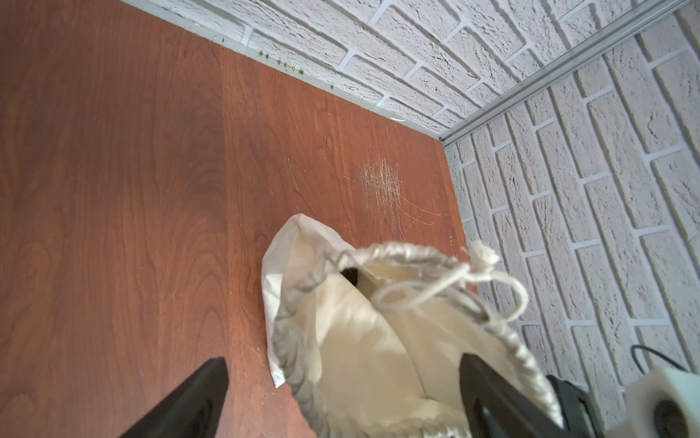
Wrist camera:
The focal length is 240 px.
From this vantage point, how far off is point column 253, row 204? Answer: 33.5cm
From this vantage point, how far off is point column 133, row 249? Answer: 25.0cm
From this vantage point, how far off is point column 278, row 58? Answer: 44.1cm
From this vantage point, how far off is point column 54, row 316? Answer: 20.9cm
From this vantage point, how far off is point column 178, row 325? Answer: 25.6cm
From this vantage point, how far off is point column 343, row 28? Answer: 41.2cm
